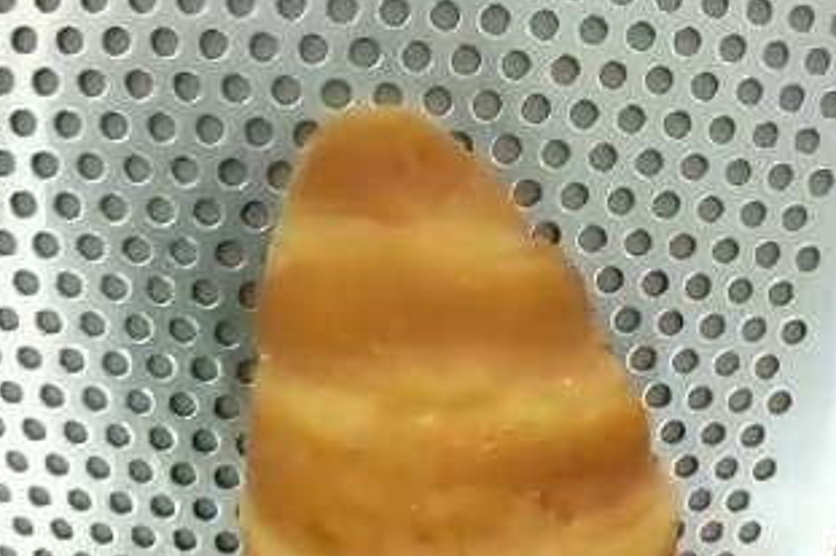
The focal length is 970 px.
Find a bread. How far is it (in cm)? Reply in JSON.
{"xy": [461, 511], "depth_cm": 12.7}
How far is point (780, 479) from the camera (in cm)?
17.8
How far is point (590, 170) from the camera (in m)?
0.159
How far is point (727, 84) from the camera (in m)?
0.155
